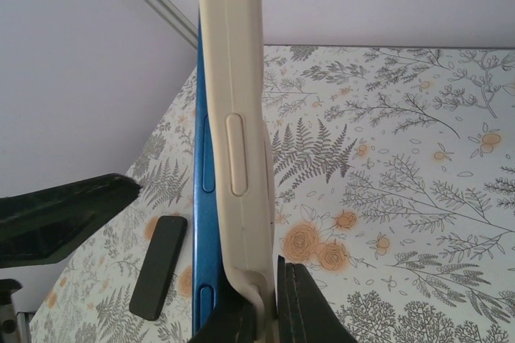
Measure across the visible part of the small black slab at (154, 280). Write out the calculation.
True span: about 14.7 cm
Edge pixels: (142, 317), (176, 216)
Span in the image = sqrt((176 - 142)^2 + (317 - 216)^2) = 107 px
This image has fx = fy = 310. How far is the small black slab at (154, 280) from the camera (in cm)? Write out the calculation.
Distance from the camera = focal length * true span / span in the image = 310 * 14.7 / 107 = 42.6 cm
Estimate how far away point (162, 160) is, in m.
0.592
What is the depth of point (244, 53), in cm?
6.5
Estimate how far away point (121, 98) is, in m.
0.658
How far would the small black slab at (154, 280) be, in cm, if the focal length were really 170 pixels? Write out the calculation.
Distance from the camera = focal length * true span / span in the image = 170 * 14.7 / 107 = 23.4 cm
